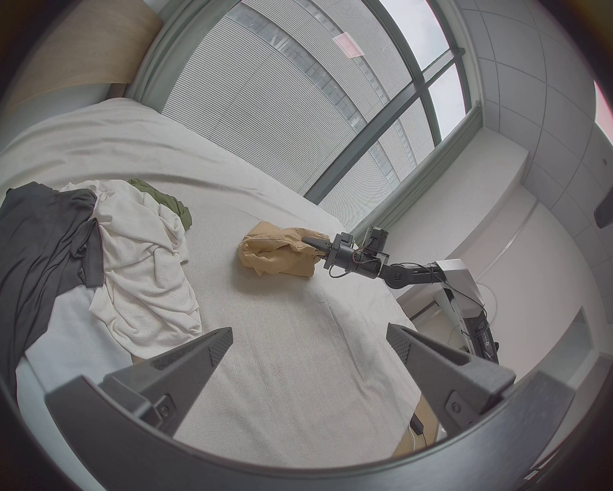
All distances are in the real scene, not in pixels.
distance from the spot at pixel x=219, y=348 to the spot at pixel x=188, y=127 is roughly 125.9 centimeters
Looking through the camera, the spot at pixel x=178, y=230 is about 24.0 centimeters away.
Measured from the camera, the farther of the spot at pixel x=325, y=207 and the spot at pixel x=308, y=286 is the spot at pixel x=325, y=207.
In camera coordinates, the spot at pixel x=188, y=127 has a depth of 76.1 centimeters.
The camera sees the spot at pixel x=352, y=230 at a depth of 192.5 centimeters.
As the crow flies, the spot at pixel x=359, y=318 to the spot at pixel x=352, y=230 is 151.6 centimeters.
